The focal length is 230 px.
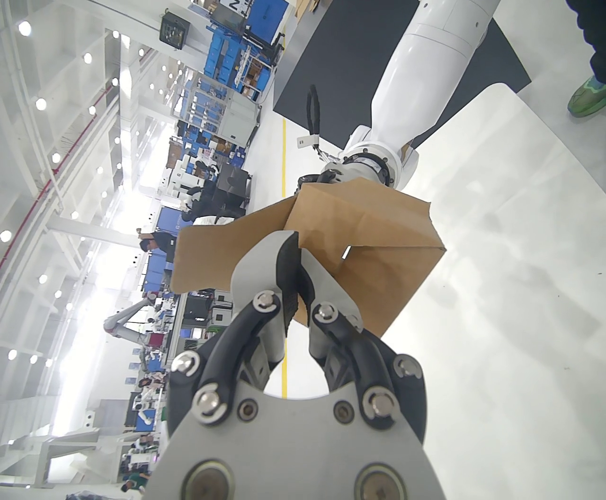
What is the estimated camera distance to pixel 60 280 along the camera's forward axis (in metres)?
5.143

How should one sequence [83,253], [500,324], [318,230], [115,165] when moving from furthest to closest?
[115,165], [83,253], [500,324], [318,230]

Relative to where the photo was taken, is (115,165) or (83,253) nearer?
(83,253)

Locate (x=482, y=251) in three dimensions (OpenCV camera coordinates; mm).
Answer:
(324, -3, 379)

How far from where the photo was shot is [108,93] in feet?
18.029

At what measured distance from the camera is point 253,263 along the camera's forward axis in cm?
10.2

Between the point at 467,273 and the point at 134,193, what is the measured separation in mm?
8043

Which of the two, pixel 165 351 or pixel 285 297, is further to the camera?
pixel 165 351

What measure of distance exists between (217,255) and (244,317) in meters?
0.060

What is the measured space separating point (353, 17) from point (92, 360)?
7.186 metres

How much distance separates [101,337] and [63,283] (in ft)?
5.514

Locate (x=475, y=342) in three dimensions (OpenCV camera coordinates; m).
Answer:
(0.297, 0.148, 0.359)

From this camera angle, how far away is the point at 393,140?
0.263m

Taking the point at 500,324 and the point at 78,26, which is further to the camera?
the point at 78,26

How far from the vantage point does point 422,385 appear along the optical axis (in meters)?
0.066

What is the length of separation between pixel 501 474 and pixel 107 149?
840.6 centimetres

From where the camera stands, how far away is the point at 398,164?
0.254 metres

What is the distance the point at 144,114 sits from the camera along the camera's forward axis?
613.5cm

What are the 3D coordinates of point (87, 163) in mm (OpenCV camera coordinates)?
(-5286, -2272, 5407)

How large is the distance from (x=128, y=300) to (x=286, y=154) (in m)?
5.380

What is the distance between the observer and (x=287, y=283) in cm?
10.7

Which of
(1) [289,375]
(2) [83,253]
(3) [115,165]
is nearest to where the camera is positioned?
(1) [289,375]

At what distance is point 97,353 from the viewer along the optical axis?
4.957m
